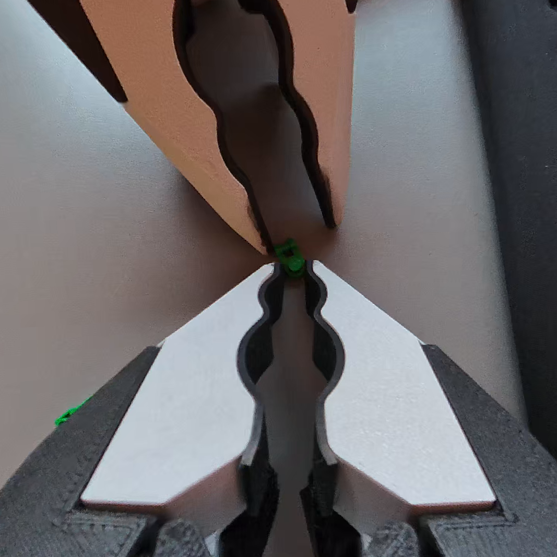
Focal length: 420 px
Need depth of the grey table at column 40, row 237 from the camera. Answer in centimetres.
Approximately 17.3 cm.
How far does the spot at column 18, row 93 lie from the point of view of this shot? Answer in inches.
Approximately 7.7 in.
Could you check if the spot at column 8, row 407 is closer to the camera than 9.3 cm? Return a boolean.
False
